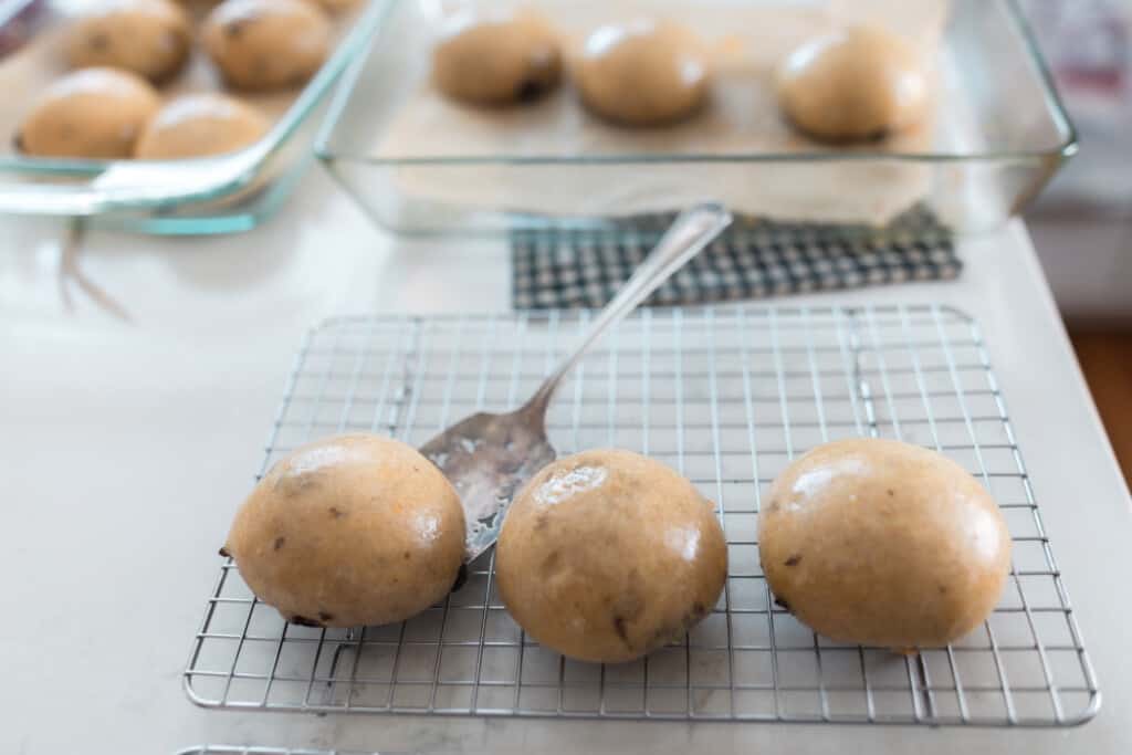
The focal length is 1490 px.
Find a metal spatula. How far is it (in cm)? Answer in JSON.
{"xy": [522, 431], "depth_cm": 70.3}
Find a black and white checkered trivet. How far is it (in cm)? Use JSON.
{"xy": [727, 260], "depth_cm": 83.9}
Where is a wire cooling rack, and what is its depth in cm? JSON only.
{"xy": [714, 441], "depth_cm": 70.7}
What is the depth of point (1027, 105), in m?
0.870
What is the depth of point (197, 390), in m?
0.776
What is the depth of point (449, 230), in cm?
87.9
